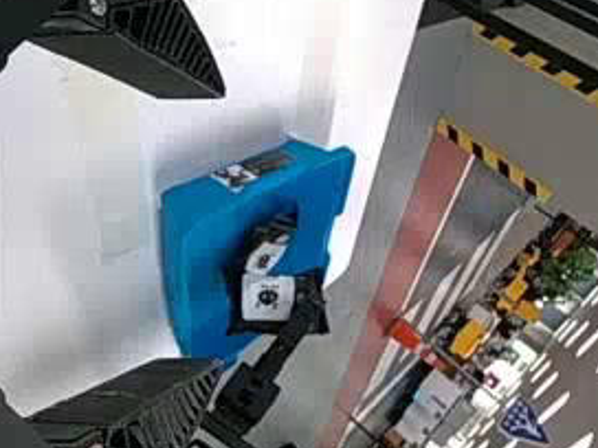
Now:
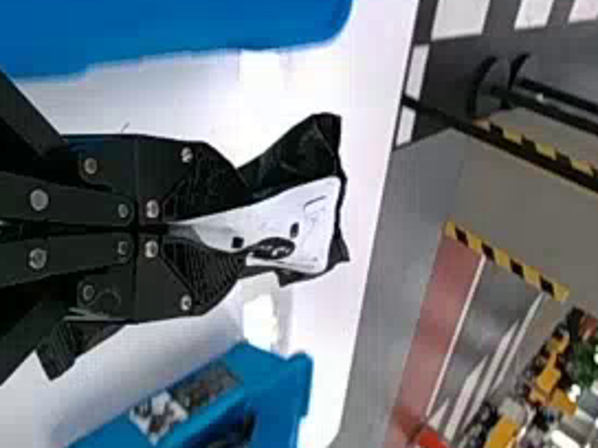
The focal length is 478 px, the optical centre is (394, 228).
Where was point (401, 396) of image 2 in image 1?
[378, 295]
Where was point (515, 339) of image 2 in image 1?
[488, 251]
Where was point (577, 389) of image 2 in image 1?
[540, 303]
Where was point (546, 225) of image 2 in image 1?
[536, 127]
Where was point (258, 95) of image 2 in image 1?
out of view
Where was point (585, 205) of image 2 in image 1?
[577, 108]
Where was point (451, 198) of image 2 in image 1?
[446, 96]
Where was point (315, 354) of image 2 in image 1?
hidden
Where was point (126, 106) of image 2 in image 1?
out of view
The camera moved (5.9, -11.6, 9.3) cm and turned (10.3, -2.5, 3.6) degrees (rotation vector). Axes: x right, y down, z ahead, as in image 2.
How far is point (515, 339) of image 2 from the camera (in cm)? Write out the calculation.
In image 1: (488, 251)
Lens distortion: small
Corrected for the turn = (488, 251) rotated by (-10.3, 2.5, -3.6) degrees = (517, 333)
Parallax in y = 333 - 339 = -6 px, too small to triangulate
Depth by eye ≈ 714.8 cm
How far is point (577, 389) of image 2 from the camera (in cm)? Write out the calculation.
In image 1: (540, 303)
Lens distortion: small
Corrected for the turn = (540, 303) rotated by (-10.3, 2.5, -3.6) degrees = (578, 386)
Parallax in y = 386 - 389 = -3 px, too small to triangulate
Depth by eye ≈ 966.1 cm
